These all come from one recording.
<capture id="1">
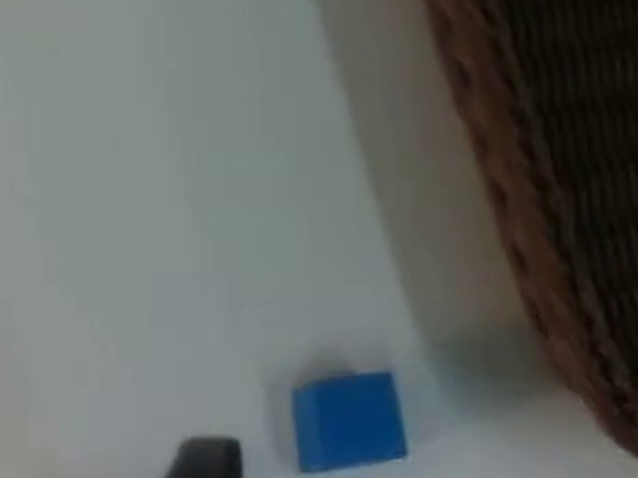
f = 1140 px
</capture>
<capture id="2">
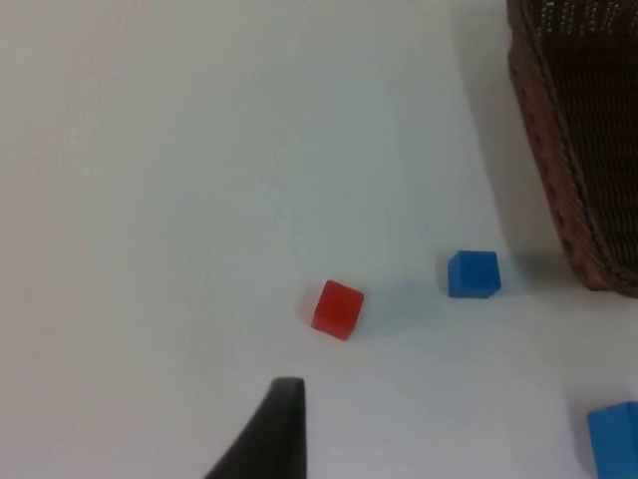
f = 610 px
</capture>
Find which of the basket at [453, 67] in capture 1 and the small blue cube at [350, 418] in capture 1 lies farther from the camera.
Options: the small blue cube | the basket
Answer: the basket
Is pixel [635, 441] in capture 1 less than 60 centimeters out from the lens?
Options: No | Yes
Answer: Yes
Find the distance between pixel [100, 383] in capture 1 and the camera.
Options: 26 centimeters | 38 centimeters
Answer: 38 centimeters
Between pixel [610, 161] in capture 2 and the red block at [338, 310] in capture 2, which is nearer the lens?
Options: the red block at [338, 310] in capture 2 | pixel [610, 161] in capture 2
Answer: the red block at [338, 310] in capture 2
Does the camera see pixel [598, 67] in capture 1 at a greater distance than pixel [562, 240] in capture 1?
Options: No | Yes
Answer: Yes
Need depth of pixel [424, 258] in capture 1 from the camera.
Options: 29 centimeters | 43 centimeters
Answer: 43 centimeters
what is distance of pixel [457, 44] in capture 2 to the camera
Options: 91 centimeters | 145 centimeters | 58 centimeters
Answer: 58 centimeters
